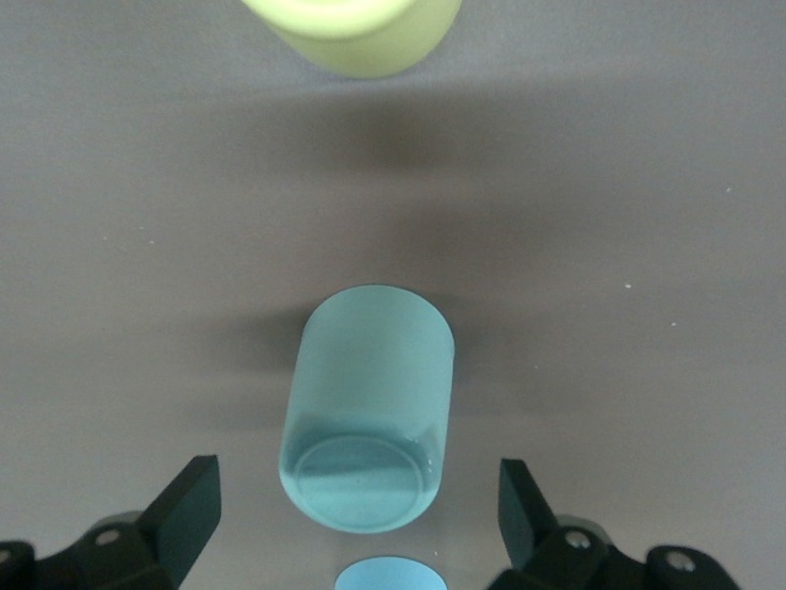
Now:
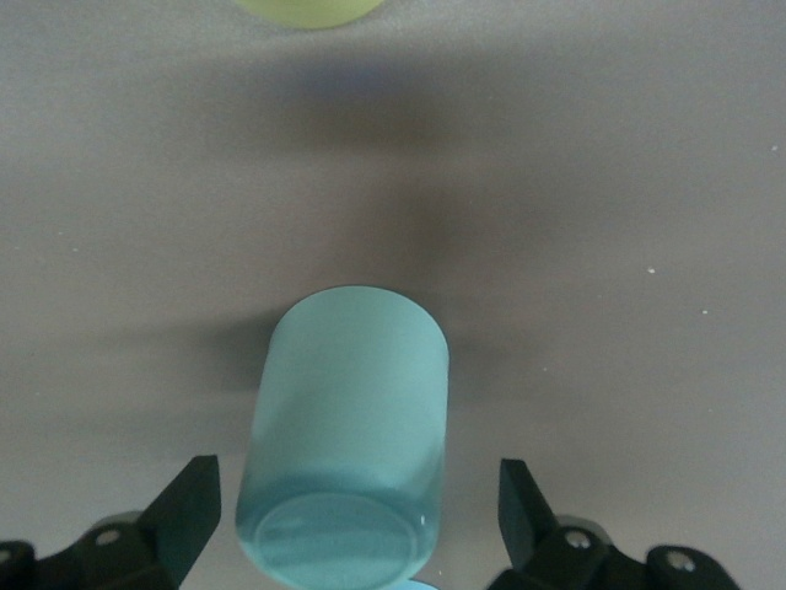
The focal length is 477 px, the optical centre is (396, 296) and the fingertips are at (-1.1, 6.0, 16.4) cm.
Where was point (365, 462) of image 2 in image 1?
[383, 413]
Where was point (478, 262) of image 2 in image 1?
[481, 270]
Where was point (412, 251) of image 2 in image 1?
[426, 258]
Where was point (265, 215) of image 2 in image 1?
[310, 223]
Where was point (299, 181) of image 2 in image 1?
[340, 196]
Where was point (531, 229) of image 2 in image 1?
[527, 245]
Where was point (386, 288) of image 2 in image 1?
[403, 288]
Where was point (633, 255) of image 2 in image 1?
[612, 271]
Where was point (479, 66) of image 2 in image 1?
[490, 113]
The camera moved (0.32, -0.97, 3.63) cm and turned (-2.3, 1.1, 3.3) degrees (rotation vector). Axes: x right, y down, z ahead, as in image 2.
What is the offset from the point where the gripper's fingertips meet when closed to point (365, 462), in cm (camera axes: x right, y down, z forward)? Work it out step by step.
Same point in image 1: (383, 413)
Lens distortion: small
Without the rotation = (383, 413) rotated by (2.3, -1.1, -3.3) degrees = (380, 394)
Disparity in y = 394 - 462 = -68 px
Pixels from centre = 394 - 296 = 98 px
Depth = (focal length * move down - pixels from centre * move ahead) / disparity = (477 * (-0.97) - 98 * 3.63) / (-68) = (-462.69 - 355.74) / (-68) = -818.43 / (-68) = 12.0 cm
Right of the camera = (x - centre x) * depth / focal length = (365 - 396) * 12.0 / 477 = -0.8 cm
Down from the camera = (y - centre y) * depth / focal length = (462 - 296) * 12.0 / 477 = 4.2 cm
Offset = (right, down, depth) - fingertips = (-0.8, 4.2, 12.0) - (-1.1, 6.0, 16.4) = (0.3, -1.8, -4.4) cm
Between the fingers? no
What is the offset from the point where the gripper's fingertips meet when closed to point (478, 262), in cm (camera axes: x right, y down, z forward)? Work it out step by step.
Same point in image 1: (481, 270)
Lens distortion: small
Without the rotation = (481, 270) rotated by (2.3, -1.1, -3.3) degrees = (470, 246)
Disparity in y = 246 - 262 = -16 px
Pixels from centre = 246 - 296 = -50 px
Depth = (focal length * move down - pixels from centre * move ahead) / disparity = (477 * (-0.97) - (-50) * 3.63) / (-16) = (-462.69 - (-181.5)) / (-16) = -281.19 / (-16) = 17.6 cm
Right of the camera = (x - centre x) * depth / focal length = (478 - 396) * 17.6 / 477 = 3.0 cm
Down from the camera = (y - centre y) * depth / focal length = (262 - 296) * 17.6 / 477 = -1.3 cm
Offset = (right, down, depth) - fingertips = (3.0, -1.3, 17.6) - (-1.1, 6.0, 16.4) = (4.1, -7.3, 1.2) cm
Between the fingers? no
